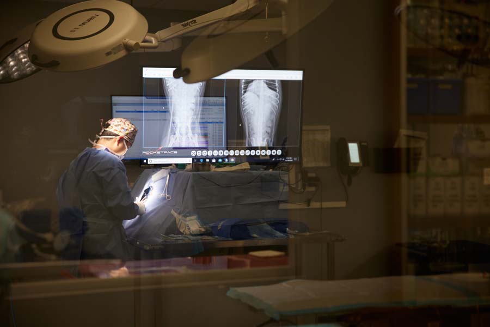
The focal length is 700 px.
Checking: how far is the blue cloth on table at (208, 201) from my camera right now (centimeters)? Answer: Close to 363.8 centimeters.
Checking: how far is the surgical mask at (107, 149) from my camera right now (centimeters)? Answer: Close to 347.3 centimeters.
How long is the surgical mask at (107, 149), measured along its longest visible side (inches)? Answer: 7.7 inches or so.
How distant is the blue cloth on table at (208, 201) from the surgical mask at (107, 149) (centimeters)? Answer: Around 58.7 centimeters, point to point.
